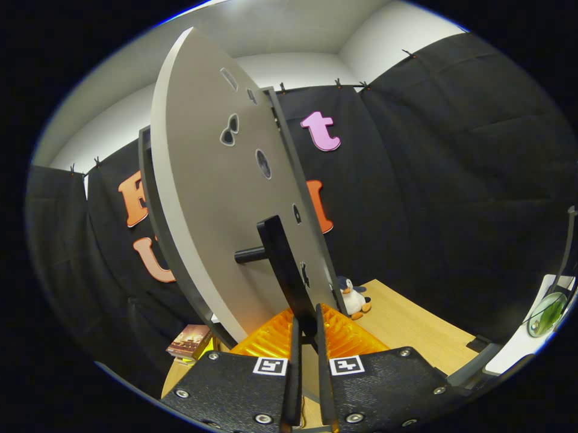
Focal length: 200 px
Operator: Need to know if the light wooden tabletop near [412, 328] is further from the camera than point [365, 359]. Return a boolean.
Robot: True
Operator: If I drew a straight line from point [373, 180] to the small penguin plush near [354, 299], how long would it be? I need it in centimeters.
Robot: 65.2 centimeters.
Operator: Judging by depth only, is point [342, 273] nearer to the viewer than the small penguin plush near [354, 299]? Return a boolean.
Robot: False
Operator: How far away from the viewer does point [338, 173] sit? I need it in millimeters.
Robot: 898 millimeters.
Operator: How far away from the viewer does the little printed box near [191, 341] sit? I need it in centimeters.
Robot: 54.6 centimeters.
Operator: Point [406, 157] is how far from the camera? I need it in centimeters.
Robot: 82.0 centimeters.
